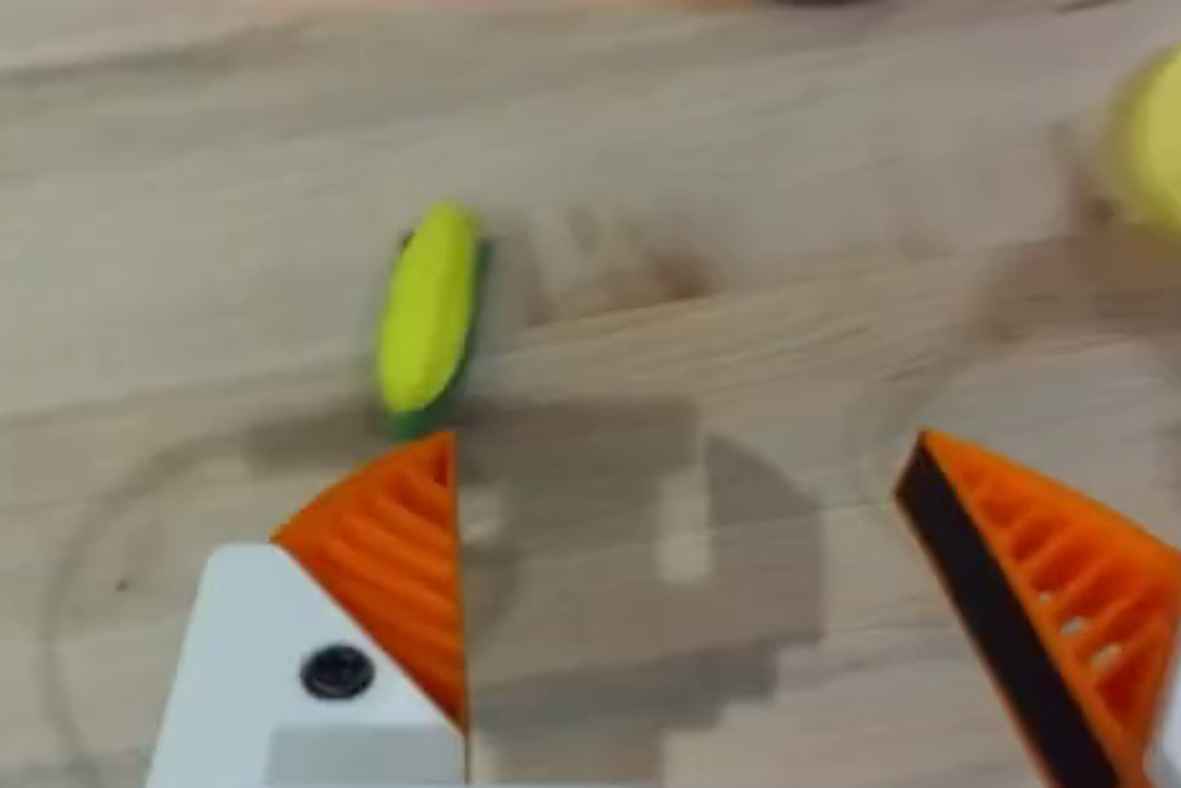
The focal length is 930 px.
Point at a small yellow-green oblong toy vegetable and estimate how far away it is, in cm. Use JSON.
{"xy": [432, 309], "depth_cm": 34.6}
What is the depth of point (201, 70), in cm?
39.8
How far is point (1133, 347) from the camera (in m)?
0.38
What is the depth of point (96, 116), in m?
0.39
